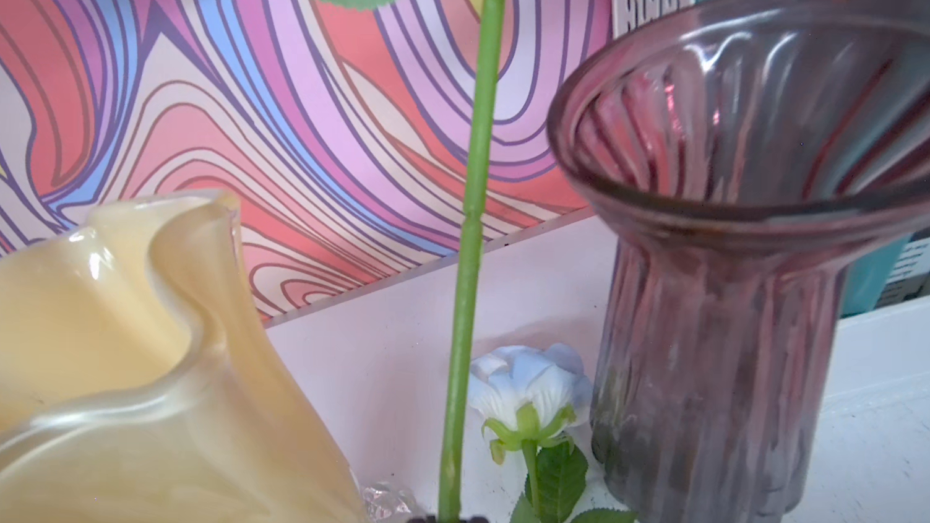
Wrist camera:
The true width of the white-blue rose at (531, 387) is 72 mm.
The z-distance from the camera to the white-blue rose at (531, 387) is 254 mm.
